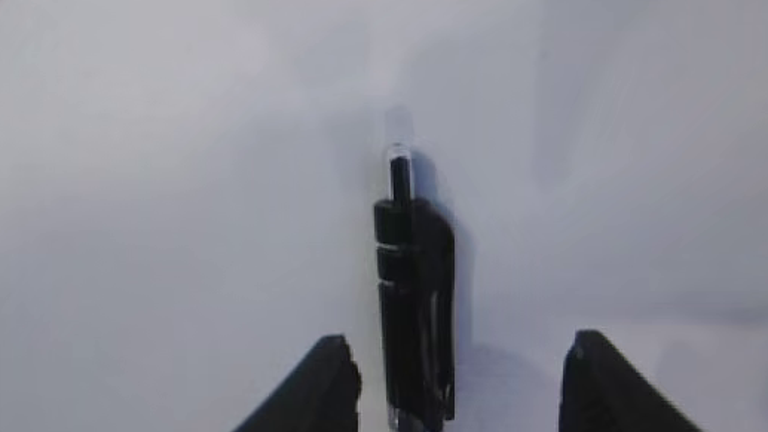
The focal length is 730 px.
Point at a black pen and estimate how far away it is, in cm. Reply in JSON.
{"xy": [415, 236], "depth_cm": 14.6}
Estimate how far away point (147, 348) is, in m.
0.159
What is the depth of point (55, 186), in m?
0.152
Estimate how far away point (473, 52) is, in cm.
14.7
